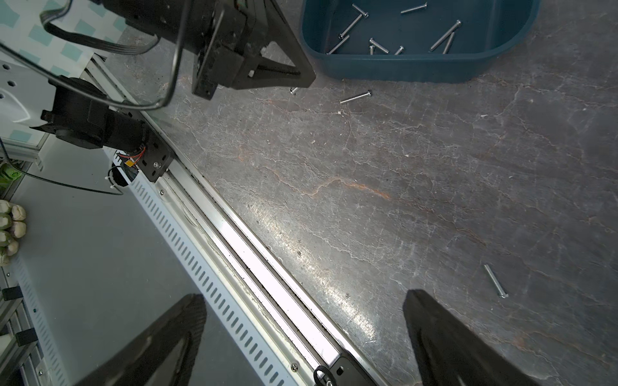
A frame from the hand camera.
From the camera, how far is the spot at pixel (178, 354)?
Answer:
Estimated at 8.2 cm.
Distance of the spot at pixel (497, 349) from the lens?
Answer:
Roughly 22.9 cm from the viewpoint.
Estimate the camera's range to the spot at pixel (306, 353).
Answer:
I'd say 28.8 cm.
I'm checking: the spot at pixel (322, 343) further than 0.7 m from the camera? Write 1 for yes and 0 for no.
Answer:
0
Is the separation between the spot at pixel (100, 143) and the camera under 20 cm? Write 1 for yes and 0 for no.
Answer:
0
